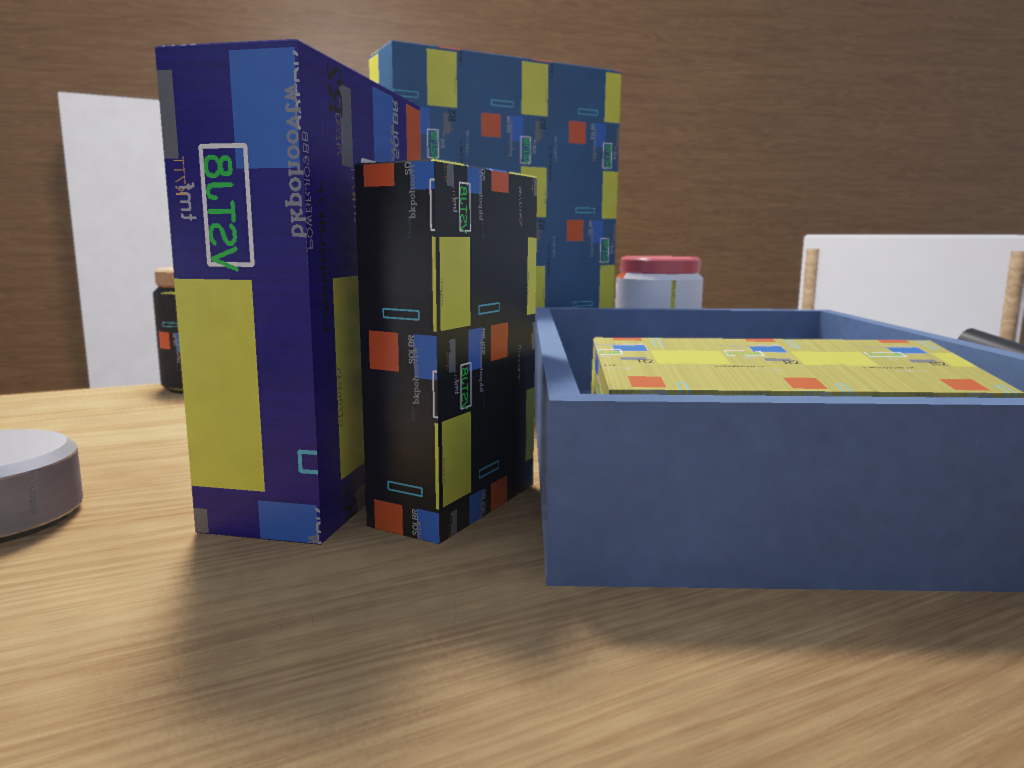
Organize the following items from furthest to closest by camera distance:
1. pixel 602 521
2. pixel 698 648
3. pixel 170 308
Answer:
pixel 170 308 > pixel 602 521 > pixel 698 648

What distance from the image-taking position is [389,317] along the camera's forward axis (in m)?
0.32

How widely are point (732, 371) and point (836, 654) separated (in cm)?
15.9

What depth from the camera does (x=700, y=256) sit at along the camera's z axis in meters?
3.67

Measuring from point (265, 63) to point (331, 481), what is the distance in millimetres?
177

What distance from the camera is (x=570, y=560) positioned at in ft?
0.94

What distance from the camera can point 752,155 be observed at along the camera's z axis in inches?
142.61

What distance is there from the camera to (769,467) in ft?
0.91

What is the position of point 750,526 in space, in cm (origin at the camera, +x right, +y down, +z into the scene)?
(9.2, 5.5, 28.2)

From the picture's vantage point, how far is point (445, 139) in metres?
0.58

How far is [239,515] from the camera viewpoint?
0.33 metres

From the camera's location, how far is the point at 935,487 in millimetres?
277

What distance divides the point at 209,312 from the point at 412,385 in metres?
0.09

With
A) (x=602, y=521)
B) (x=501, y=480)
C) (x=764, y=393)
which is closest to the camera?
(x=602, y=521)

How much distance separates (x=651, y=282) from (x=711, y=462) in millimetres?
434

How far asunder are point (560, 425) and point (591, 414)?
0.49 inches

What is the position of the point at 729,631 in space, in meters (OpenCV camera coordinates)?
(0.076, 0.087, 0.255)

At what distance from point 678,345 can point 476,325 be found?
0.13 metres

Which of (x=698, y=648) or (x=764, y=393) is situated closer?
(x=698, y=648)

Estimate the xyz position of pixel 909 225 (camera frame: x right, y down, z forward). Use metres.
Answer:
(2.113, -0.842, 3.869)

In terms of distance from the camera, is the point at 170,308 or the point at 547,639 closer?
the point at 547,639

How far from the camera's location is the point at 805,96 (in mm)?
3618
